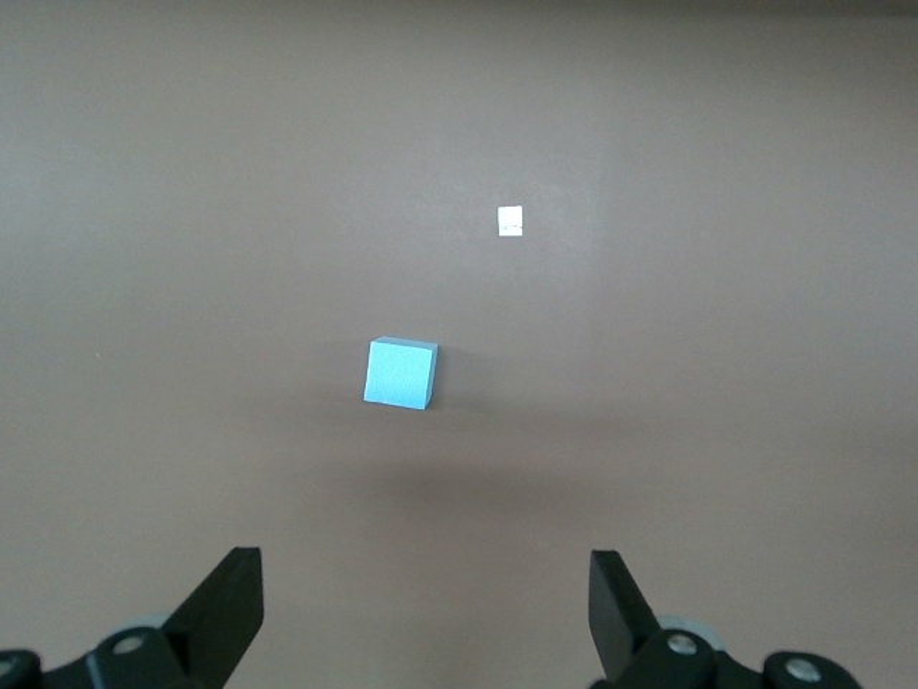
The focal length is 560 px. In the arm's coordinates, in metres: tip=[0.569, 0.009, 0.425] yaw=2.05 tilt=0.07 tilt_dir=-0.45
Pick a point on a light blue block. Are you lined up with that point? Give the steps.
Light blue block: at (400, 372)
Spot straight below the gripper: (477, 356)
Gap right in the picture ≈ -0.071 m
Gap up in the picture ≈ -0.007 m
Picture right, in the arm's axes = (cos(yaw), sin(yaw)) = (cos(2.05), sin(2.05)) = (-0.461, 0.887)
Picture up, in the arm's axes = (-sin(yaw), cos(yaw)) = (-0.887, -0.461)
Move = gap right * picture right + gap up * picture up = -0.071 * (-0.461, 0.887) + (-0.007) * (-0.887, -0.461) = (0.039, -0.060) m
Goal = tip + move = (0.569, 0.009) + (0.039, -0.060) = (0.608, -0.051) m
Distance to move = sqrt(0.039^2 + (-0.060)^2) = 0.072 m
Lined up (within 0.02 m)? 0.072 >= 0.02, so no
